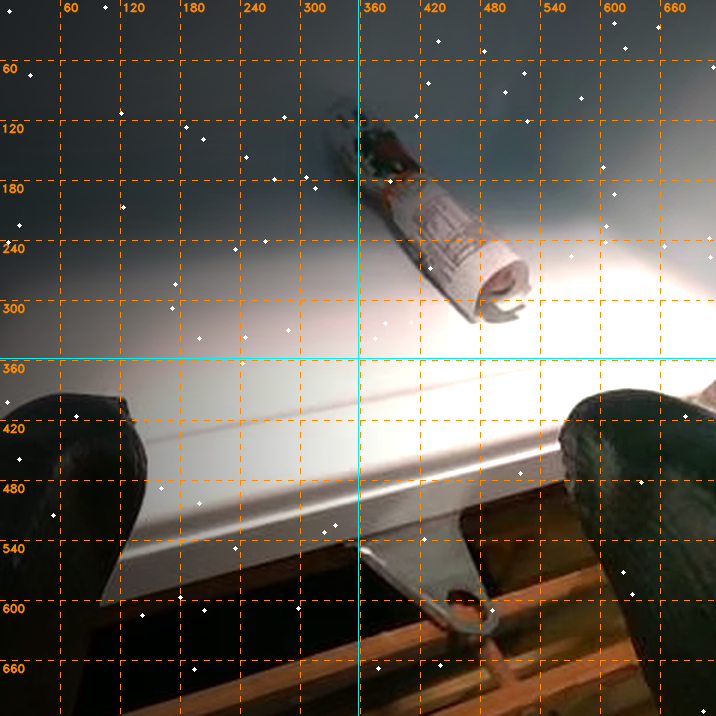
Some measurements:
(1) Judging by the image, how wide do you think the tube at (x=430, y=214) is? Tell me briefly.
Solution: A grasp on the tube at (x=430, y=214) requires a jaw opening of about 3.2 cm.
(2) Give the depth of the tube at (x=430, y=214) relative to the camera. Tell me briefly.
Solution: Seen from the camera, the tube at (x=430, y=214) lies at a depth of 36.3 cm.
